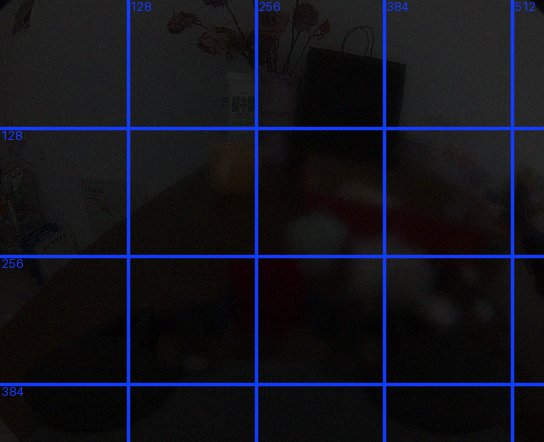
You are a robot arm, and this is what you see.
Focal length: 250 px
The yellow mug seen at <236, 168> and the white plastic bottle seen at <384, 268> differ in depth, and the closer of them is the white plastic bottle.
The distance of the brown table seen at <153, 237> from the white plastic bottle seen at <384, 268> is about 267 millimetres.
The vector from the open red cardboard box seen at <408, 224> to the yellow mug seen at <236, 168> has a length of 282 millimetres.
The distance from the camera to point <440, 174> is 572 millimetres.
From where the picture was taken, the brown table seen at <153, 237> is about 297 millimetres away.
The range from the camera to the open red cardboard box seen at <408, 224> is 262 millimetres.
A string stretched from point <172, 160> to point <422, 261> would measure 826 millimetres.
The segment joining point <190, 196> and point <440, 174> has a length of 629 millimetres.
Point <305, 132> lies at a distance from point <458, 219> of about 416 millimetres.
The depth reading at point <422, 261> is 222 millimetres.
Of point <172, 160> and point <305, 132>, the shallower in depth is point <305, 132>.
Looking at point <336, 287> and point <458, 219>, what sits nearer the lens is point <336, 287>.
